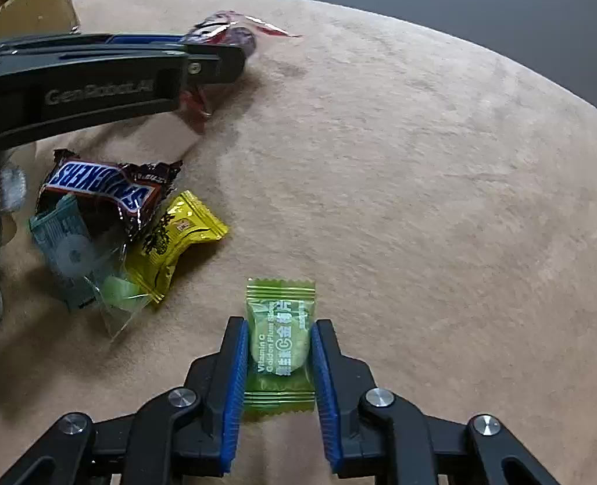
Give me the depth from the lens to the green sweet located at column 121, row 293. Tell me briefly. Depth: 123 millimetres.
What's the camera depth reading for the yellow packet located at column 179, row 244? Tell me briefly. I'd say 128 millimetres.
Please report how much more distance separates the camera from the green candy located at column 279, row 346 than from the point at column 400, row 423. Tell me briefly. Approximately 49 millimetres.
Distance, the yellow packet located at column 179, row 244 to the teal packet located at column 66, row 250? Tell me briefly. ~52 millimetres
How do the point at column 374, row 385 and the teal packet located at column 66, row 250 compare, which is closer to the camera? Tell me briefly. The point at column 374, row 385 is the nearer one.
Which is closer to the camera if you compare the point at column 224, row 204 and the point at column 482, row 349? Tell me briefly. I'd say the point at column 482, row 349.
